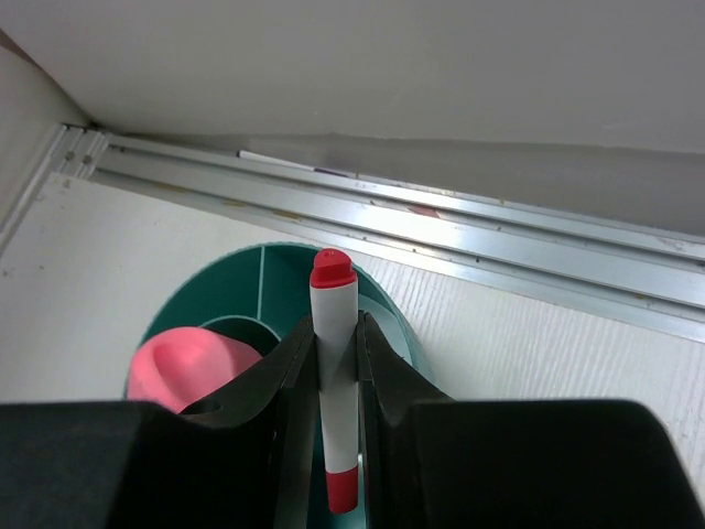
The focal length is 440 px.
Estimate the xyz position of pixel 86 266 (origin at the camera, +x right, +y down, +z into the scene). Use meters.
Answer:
(-0.239, -0.001, 0.384)

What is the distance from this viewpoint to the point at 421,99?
278mm

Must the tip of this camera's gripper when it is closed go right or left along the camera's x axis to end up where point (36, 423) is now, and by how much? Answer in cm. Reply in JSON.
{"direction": "left", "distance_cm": 1.9}

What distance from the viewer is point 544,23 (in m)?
0.20

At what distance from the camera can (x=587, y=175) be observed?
274mm

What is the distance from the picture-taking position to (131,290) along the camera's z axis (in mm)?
359

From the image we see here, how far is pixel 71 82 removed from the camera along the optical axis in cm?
43.9

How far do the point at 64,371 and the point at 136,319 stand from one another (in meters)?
0.07

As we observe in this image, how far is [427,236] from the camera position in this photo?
309 mm

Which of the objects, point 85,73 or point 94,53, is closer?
point 94,53

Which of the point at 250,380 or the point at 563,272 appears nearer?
the point at 250,380

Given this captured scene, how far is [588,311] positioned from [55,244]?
1.473ft

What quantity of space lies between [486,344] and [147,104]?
1.251ft

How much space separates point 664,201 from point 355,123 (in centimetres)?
21.0

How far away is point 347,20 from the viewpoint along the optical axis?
0.804 ft

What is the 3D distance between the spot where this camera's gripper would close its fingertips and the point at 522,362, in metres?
0.15

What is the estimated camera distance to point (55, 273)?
1.289 ft

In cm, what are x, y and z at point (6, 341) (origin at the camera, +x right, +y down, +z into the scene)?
(-30.9, 6.5, 38.2)

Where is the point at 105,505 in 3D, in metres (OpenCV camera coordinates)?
(-0.017, 0.016, 0.029)

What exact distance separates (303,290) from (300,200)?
13.3 centimetres

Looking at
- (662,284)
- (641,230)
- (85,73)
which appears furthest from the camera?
(85,73)

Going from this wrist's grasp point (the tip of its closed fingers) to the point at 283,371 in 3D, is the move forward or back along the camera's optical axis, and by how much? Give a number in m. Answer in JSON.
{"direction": "back", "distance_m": 0.055}

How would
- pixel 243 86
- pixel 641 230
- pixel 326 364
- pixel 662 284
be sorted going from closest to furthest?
1. pixel 326 364
2. pixel 662 284
3. pixel 641 230
4. pixel 243 86

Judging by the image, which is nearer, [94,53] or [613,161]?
[613,161]

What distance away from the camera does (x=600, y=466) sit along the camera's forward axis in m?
0.03

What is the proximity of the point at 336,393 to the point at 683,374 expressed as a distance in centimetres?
20.3

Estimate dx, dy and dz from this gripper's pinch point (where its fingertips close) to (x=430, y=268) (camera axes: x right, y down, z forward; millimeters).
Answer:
(57, -19, 149)
